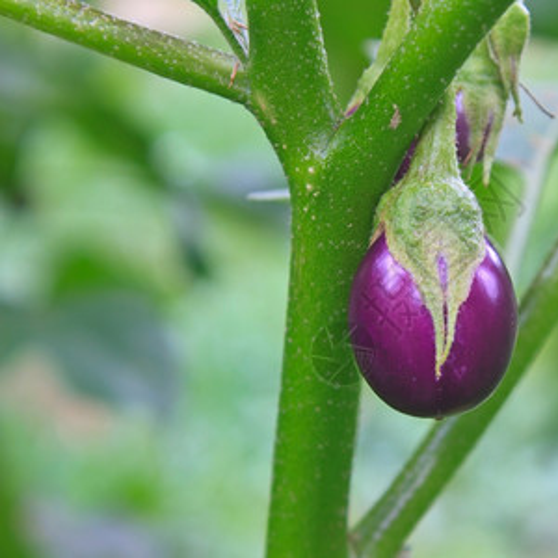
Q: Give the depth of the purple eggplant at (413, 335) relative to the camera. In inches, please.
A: It's 19.7 in away.
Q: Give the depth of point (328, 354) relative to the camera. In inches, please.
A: It's 20.9 in away.
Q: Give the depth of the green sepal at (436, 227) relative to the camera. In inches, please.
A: It's 19.9 in away.
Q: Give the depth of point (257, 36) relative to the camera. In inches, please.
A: It's 20.1 in away.
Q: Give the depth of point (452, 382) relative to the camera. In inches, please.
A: It's 19.6 in away.
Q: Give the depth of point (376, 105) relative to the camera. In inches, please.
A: It's 19.8 in away.
